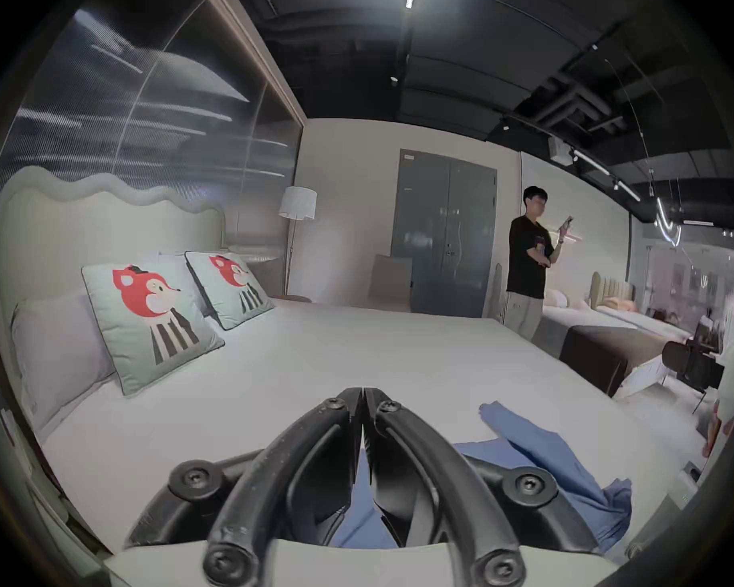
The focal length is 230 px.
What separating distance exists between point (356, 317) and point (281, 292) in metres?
1.837

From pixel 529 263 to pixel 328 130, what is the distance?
9.678ft

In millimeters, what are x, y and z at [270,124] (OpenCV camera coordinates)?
(-990, -1739, 1785)

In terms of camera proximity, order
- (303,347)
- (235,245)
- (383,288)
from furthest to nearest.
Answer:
(383,288), (235,245), (303,347)

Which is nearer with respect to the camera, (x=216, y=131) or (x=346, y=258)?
(x=216, y=131)

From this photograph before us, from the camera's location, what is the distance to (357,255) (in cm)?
292.2

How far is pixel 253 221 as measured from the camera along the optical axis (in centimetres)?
189.8

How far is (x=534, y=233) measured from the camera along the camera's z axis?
1413 mm

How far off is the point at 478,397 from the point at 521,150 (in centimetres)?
388.8

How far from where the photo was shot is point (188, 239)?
3.325 ft

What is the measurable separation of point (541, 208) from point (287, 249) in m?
2.859

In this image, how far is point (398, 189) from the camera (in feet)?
9.064

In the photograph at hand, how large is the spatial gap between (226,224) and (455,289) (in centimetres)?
278.8

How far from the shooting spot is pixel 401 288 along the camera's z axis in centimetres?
206.7

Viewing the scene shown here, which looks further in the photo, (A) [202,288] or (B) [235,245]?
(B) [235,245]

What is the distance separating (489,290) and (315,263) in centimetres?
247.7

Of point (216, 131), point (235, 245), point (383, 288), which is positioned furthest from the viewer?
point (383, 288)

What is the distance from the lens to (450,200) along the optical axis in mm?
2771

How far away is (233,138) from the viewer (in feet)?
4.289

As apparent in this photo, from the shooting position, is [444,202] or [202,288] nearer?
[202,288]

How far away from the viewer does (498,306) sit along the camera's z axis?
9.133 ft

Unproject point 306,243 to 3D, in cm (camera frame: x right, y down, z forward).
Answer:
(-80.0, -66.7, 289.4)

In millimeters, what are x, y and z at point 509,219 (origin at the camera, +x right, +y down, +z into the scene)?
(2068, -1074, 2780)
